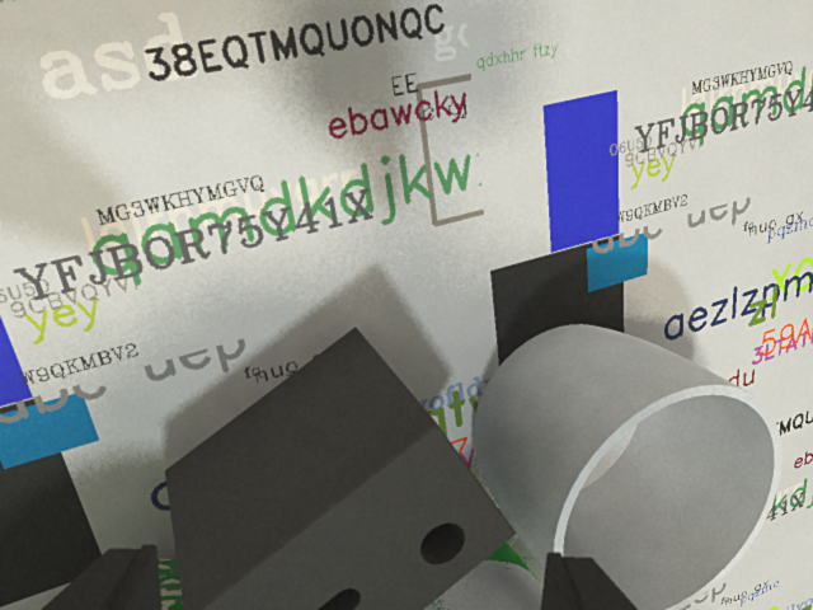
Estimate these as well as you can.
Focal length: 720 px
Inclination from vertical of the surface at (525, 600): 0°
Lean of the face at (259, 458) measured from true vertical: 0°
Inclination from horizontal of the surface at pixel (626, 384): 89°
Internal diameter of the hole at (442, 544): 0.011 m
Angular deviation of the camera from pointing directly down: 30°
